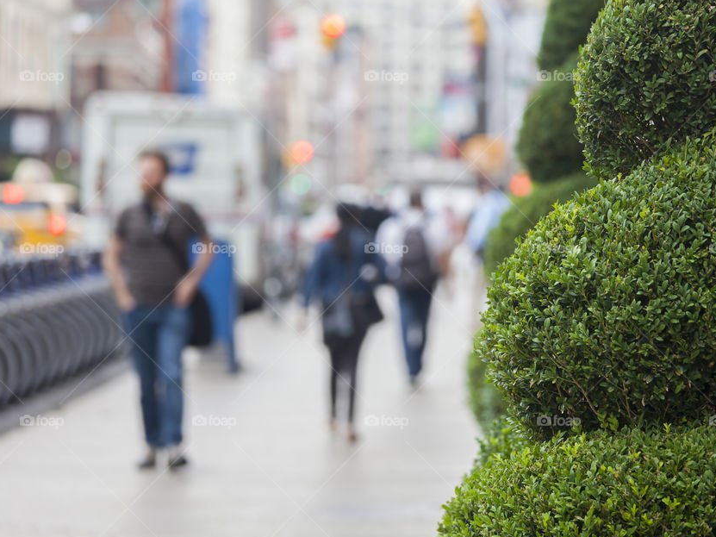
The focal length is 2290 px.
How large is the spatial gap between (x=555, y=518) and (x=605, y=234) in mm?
762

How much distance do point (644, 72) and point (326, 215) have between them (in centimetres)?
5267

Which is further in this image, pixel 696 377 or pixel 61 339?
pixel 61 339

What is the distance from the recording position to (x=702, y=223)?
585 centimetres

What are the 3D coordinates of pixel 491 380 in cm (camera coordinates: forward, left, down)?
(664, -39, 32)

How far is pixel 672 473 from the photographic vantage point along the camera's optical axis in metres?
5.90

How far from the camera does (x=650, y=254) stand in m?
5.91

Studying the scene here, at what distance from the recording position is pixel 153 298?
15.2 metres

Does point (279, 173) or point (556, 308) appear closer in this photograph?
point (556, 308)

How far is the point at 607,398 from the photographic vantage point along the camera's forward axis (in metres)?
6.18

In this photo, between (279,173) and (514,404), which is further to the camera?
(279,173)

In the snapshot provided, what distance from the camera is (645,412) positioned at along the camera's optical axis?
6250mm

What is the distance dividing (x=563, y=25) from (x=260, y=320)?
81.2 feet

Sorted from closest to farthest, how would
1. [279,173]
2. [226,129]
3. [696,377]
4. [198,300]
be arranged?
[696,377], [198,300], [226,129], [279,173]

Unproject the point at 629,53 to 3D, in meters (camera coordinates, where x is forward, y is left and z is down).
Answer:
(6.29, -0.75, -0.59)

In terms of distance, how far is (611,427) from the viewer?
20.4 feet

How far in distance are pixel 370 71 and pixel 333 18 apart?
32.0 ft

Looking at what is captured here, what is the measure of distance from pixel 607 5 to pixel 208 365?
20.1 m

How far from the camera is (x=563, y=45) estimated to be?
47.0ft

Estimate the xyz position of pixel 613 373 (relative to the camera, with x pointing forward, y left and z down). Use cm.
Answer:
(598, -67, 27)

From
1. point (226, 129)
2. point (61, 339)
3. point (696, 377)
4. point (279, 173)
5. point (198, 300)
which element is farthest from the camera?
point (279, 173)

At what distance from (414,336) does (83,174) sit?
13360 mm

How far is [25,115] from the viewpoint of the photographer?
2997 inches
